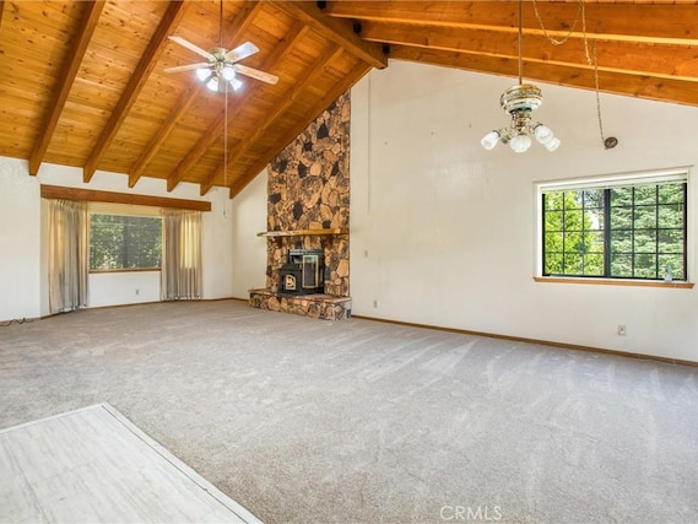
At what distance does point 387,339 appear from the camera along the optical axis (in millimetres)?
4980

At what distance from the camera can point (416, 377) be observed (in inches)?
138

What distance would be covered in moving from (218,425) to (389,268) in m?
4.10

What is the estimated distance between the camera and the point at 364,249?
654cm

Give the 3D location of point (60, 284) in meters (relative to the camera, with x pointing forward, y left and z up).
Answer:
(6.84, 5.38, -0.41)

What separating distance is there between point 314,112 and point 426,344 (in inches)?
198

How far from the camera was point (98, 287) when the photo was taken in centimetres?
757

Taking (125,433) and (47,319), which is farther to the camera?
(47,319)

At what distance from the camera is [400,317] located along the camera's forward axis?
604cm

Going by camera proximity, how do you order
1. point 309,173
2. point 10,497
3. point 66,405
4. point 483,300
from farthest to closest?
point 309,173
point 483,300
point 66,405
point 10,497

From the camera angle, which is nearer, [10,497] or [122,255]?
[10,497]

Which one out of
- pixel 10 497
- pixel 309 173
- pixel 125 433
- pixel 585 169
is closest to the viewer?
pixel 10 497

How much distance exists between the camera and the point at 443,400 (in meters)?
2.98

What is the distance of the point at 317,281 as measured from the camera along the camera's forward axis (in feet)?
23.9

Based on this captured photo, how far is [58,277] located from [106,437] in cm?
587

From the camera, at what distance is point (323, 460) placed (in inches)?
84.0

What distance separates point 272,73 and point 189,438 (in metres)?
5.38

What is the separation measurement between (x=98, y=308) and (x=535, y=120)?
8479mm

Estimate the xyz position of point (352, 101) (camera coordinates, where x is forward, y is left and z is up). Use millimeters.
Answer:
(6671, -72, 2949)

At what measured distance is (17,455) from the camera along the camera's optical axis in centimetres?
218

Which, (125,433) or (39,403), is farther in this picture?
(39,403)

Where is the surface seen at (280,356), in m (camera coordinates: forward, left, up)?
(4.18, 0.78, -1.08)

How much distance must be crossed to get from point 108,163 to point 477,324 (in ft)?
23.9
